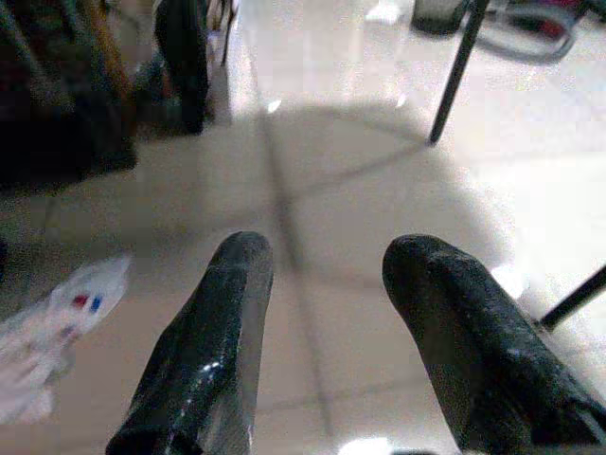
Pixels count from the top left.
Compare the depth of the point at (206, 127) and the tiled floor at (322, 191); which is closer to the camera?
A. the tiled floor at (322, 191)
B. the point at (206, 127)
A
